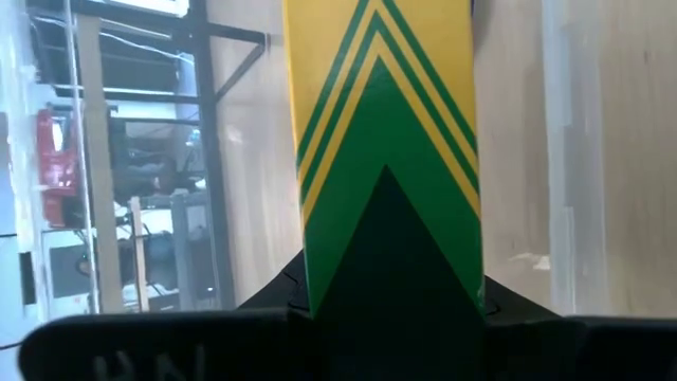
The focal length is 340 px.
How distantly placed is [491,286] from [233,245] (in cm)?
44.5

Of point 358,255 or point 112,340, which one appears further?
point 358,255

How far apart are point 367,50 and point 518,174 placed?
0.110m

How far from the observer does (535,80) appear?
0.432 feet

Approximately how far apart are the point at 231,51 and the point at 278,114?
171 millimetres

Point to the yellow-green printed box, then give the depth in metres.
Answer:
[381,126], 0.055 metres

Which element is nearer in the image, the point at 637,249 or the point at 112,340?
the point at 112,340

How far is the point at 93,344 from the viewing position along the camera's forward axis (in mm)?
36

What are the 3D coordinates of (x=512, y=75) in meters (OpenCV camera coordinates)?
(0.070, -0.049, 0.139)

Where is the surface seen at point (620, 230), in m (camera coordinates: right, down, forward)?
(0.093, 0.012, 0.113)

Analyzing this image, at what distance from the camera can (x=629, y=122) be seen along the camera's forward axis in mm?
109

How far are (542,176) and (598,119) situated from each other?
27 millimetres

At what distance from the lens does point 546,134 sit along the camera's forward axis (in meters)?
0.130

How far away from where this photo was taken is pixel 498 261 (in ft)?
0.493

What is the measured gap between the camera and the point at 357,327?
2.29 inches

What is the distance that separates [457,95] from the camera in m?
0.054

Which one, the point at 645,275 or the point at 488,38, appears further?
the point at 488,38

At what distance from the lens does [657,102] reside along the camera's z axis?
103mm
